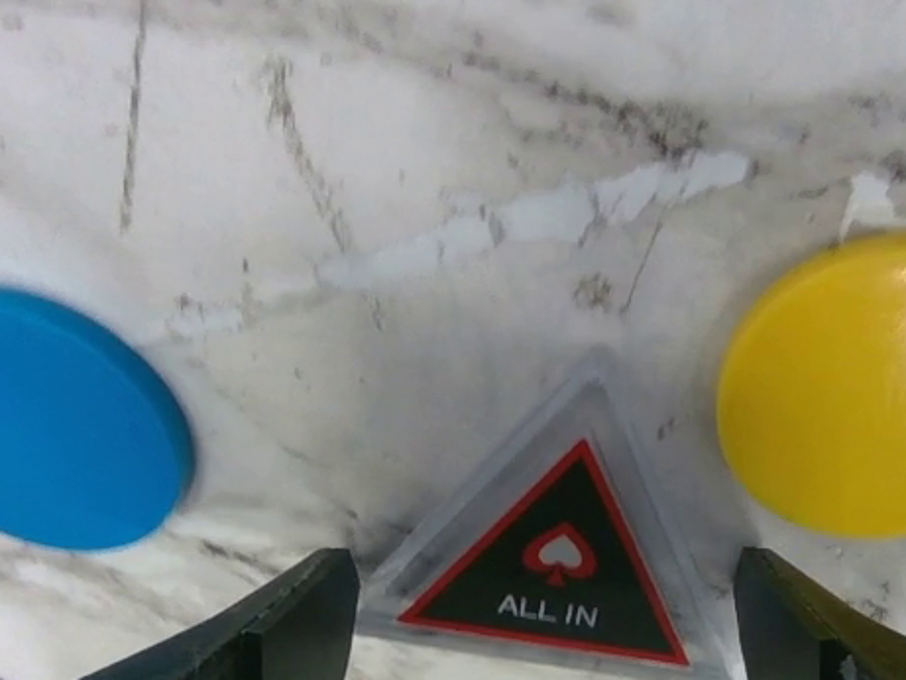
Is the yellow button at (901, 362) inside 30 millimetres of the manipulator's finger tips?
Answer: No.
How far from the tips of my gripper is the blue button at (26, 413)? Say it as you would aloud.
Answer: Eighty-eight millimetres.
